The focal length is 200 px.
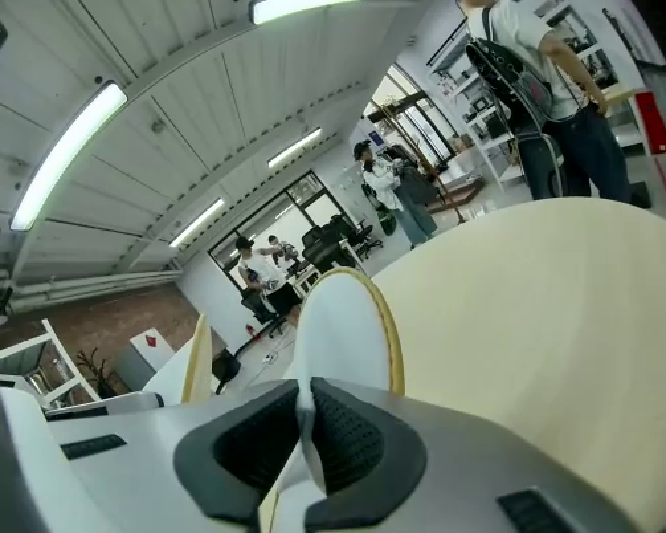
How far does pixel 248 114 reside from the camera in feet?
7.34

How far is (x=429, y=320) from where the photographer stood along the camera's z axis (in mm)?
428

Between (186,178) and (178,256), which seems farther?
(178,256)

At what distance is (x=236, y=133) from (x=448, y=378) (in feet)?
11.00

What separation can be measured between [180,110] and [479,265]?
8.542 feet

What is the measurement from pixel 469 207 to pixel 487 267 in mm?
3106

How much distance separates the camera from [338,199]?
5125mm

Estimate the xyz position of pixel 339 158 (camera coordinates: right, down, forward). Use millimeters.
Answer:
(229, -2903, 5116)

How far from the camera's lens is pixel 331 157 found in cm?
506.8

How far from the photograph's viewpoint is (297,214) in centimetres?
502.7

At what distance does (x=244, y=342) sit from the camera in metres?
4.63

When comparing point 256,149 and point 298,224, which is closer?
point 256,149

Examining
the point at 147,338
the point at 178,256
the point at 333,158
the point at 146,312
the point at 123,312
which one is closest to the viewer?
the point at 147,338

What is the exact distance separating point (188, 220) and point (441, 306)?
4.32 meters

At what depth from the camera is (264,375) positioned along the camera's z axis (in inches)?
103.61

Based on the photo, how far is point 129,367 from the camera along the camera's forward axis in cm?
142.5

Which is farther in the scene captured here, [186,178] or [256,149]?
[256,149]

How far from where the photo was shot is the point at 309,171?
4.98m

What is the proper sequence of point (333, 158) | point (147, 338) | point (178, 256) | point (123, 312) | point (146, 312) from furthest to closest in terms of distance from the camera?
point (333, 158) > point (178, 256) > point (146, 312) > point (123, 312) > point (147, 338)

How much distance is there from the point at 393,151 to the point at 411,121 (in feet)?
7.55

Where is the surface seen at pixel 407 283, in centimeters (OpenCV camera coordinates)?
(24.2, 5.2, 64.4)

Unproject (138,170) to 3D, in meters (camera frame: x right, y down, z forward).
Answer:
(-2.099, -1.122, 1.503)

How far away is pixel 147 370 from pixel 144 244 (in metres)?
2.08
